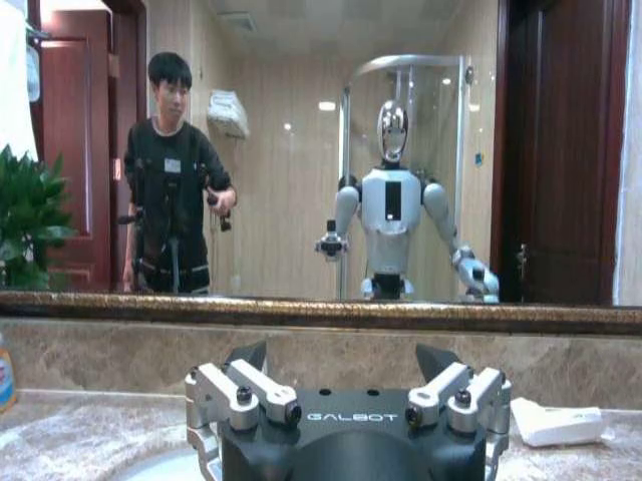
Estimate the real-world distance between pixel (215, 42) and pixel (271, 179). 93 cm.
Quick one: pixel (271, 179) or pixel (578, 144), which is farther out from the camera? Pixel (271, 179).
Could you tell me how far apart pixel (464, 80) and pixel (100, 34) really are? 248 cm.
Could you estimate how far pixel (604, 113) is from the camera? 125 cm.
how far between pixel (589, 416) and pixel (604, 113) 109 cm.
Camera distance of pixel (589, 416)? 59 cm.
